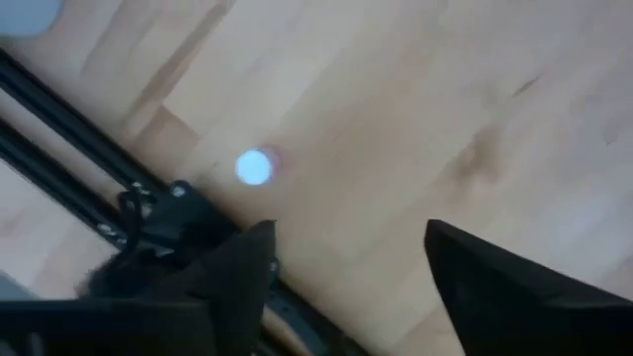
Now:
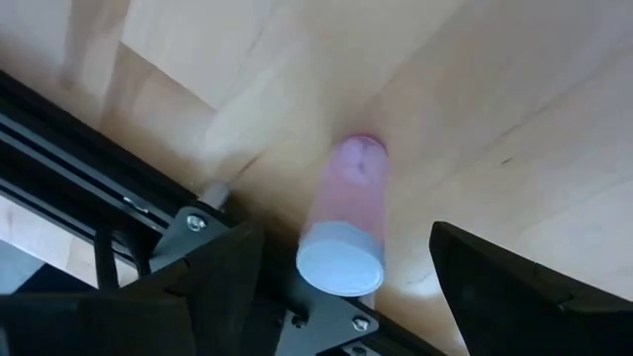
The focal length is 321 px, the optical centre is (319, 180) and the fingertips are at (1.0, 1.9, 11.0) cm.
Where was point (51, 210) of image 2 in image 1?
[82, 204]
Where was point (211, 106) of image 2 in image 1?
[199, 135]
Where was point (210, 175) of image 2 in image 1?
[187, 177]
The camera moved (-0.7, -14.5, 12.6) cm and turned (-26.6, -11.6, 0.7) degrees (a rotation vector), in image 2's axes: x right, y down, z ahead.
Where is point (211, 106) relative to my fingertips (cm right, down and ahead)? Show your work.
Match in image 1: (199, 135)
Lens distortion: small
With the camera's turn undone = (199, 135) rotated by (26.6, 11.6, -0.7) degrees = (253, -32)
Disparity in y = -32 - 106 = -138 px
Pixels from centre = -32 - 180 = -212 px
Depth = (focal length * move down - pixels from centre * move ahead) / disparity = (321 * (-14.5) - (-212) * 12.6) / (-138) = (-4654.5 - (-2671.2)) / (-138) = -1983.3 / (-138) = 14.4 cm
Right of the camera = (x - centre x) * depth / focal length = (211 - 319) * 14.4 / 321 = -4.8 cm
Down from the camera = (y - centre y) * depth / focal length = (106 - 180) * 14.4 / 321 = -3.3 cm
Offset = (right, down, depth) - fingertips = (-4.8, -3.3, 14.4) - (1.0, 1.9, 11.0) = (-5.8, -5.2, 3.4) cm
Would the fingertips close on that exact spot? no
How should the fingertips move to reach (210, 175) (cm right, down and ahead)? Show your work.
Match in image 1: (187, 177)
Lens distortion: small
With the camera's turn undone = (187, 177) rotated by (26.6, 11.6, -0.7) degrees = (247, 22)
Disparity in y = 22 - 175 = -153 px
Pixels from centre = 22 - 180 = -158 px
Depth = (focal length * move down - pixels from centre * move ahead) / disparity = (321 * (-14.5) - (-158) * 12.6) / (-153) = (-4654.5 - (-1990.8)) / (-153) = -2663.7 / (-153) = 17.4 cm
Right of the camera = (x - centre x) * depth / focal length = (210 - 319) * 17.4 / 321 = -5.9 cm
Down from the camera = (y - centre y) * depth / focal length = (175 - 180) * 17.4 / 321 = -0.3 cm
Offset = (right, down, depth) - fingertips = (-5.9, -0.3, 17.4) - (1.0, 1.9, 11.0) = (-6.9, -2.2, 6.4) cm
Would the fingertips close on that exact spot? no
